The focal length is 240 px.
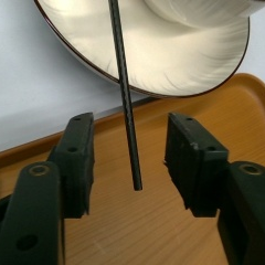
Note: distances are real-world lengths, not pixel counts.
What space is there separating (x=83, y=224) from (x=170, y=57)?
13.7cm

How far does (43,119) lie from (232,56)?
15.0cm

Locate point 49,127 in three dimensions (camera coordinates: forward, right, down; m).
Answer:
(0.145, -0.052, -0.003)

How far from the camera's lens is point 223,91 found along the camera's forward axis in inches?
8.42

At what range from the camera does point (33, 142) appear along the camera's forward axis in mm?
125

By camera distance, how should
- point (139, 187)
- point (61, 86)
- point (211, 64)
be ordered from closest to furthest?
1. point (139, 187)
2. point (61, 86)
3. point (211, 64)

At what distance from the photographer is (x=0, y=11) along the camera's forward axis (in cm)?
14.5

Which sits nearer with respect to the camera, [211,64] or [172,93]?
[172,93]

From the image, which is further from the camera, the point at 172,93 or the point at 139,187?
the point at 172,93

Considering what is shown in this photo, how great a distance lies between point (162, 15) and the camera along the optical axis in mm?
185

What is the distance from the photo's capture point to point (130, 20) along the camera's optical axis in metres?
0.179

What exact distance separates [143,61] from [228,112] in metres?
0.089

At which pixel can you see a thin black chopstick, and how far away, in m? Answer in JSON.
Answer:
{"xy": [126, 105], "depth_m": 0.129}

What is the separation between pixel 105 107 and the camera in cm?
16.4

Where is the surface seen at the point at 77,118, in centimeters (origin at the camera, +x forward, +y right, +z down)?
(10.1, -2.3, -0.6)

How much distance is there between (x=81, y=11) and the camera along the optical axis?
15.6 cm

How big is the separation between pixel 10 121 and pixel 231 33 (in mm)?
183

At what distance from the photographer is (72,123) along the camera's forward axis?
0.096 m
